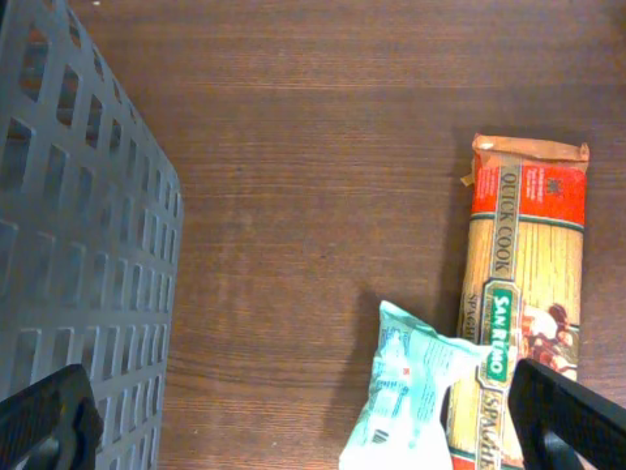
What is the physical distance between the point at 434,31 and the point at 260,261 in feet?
0.91

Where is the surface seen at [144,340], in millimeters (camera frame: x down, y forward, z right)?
(72, 287, -116)

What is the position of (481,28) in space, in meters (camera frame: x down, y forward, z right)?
(-0.198, 0.407, 0.162)

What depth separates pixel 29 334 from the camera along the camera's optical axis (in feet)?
0.51

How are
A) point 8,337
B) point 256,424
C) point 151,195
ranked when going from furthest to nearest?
point 256,424 → point 151,195 → point 8,337

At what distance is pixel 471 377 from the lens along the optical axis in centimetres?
31.4

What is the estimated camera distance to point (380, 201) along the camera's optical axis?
0.38m

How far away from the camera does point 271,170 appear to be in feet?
1.27

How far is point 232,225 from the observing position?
0.38m

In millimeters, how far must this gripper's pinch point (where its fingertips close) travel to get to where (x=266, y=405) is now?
273

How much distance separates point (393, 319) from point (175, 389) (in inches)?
7.48

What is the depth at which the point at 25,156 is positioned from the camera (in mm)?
151

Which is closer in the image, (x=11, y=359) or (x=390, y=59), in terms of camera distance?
(x=11, y=359)

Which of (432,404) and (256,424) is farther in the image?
(256,424)

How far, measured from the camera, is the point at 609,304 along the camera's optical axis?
0.35 metres

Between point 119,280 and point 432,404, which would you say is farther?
point 432,404

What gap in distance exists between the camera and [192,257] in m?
0.37

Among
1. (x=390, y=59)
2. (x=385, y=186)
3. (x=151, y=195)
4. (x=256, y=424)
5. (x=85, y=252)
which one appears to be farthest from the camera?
(x=390, y=59)

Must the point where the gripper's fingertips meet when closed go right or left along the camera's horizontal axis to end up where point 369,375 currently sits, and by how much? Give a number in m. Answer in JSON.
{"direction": "right", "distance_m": 0.049}

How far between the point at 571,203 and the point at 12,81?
359 mm

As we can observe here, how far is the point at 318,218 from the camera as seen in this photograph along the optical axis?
1.232 ft

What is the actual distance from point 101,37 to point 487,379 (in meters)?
0.48

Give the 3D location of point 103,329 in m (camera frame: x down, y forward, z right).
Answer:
(0.050, 0.219, -0.110)

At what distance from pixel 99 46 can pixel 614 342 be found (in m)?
0.55

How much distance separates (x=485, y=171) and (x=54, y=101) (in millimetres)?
308

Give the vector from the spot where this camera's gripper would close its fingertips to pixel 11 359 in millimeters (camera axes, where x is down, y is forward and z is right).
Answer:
(10, 49, -102)

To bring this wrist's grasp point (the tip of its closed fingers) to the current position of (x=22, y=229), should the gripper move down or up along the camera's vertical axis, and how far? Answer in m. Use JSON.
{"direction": "up", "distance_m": 0.036}
